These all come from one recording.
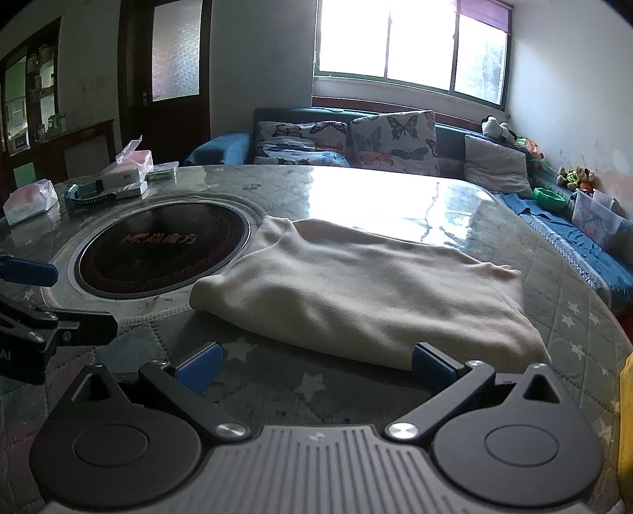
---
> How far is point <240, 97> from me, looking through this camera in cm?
It's roughly 185.9 cm from the lens.
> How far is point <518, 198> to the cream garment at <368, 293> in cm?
Somewhere around 206.1 cm.
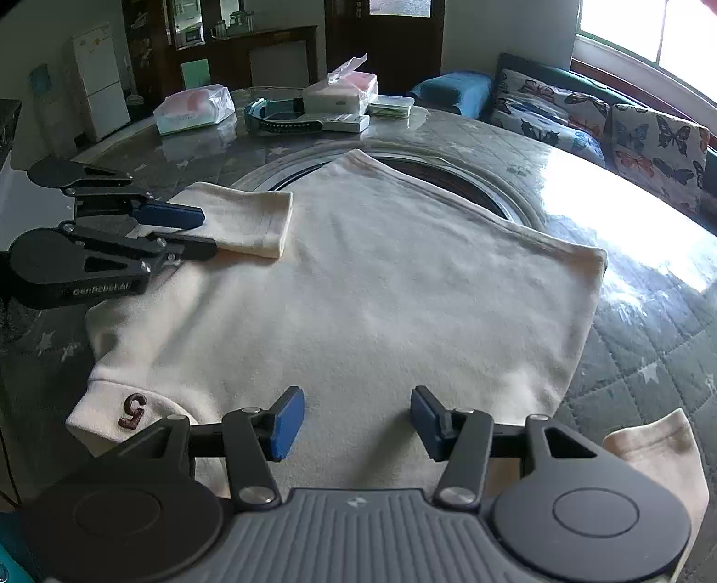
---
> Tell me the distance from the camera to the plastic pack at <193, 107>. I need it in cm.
Maybe 47.0 cm.
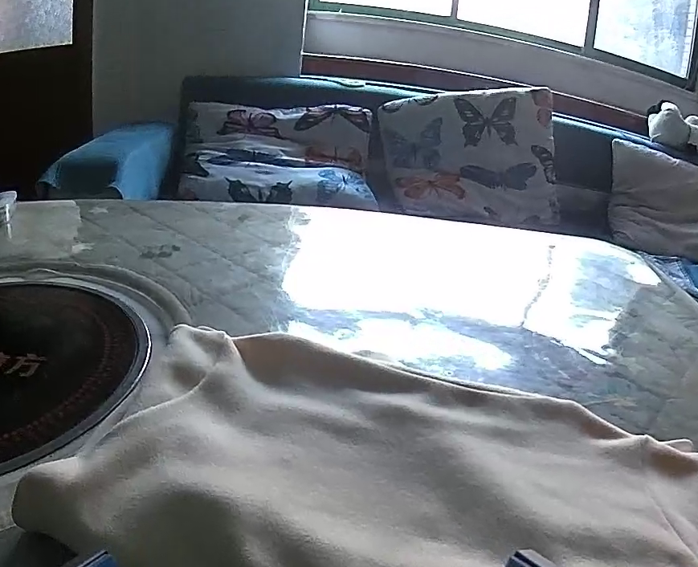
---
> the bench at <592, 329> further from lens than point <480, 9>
no
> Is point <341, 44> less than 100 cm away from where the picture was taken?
no
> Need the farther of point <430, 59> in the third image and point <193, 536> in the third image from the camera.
Point <430, 59> in the third image, it's more distant.
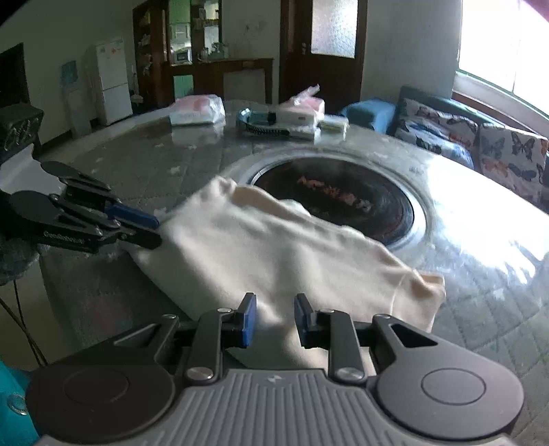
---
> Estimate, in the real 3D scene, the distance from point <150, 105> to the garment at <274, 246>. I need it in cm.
Approximately 454.7 cm.
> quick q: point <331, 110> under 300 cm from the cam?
yes
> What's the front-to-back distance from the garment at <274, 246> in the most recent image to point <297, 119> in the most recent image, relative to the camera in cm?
28.8 cm, approximately.
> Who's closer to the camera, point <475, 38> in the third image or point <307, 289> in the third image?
Closer: point <307, 289> in the third image
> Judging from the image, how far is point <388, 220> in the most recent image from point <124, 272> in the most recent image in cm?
Around 30.8 cm.
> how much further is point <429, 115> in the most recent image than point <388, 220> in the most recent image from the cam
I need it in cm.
115.2 cm farther.
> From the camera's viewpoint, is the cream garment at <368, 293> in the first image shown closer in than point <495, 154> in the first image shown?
yes
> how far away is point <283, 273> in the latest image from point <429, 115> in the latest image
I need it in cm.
I'd say 191.1 cm.
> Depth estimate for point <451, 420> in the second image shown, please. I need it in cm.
10.1 cm.
